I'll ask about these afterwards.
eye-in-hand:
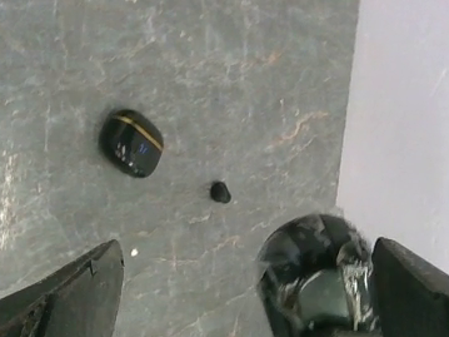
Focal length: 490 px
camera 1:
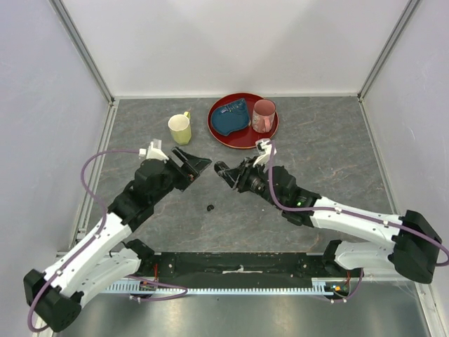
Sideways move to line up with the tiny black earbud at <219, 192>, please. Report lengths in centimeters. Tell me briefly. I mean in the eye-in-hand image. Should be 3.2 centimeters to the left.
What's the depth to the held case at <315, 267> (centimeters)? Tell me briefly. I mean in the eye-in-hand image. Around 14.8 centimeters.
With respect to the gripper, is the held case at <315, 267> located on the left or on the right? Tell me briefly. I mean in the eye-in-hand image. That's right.
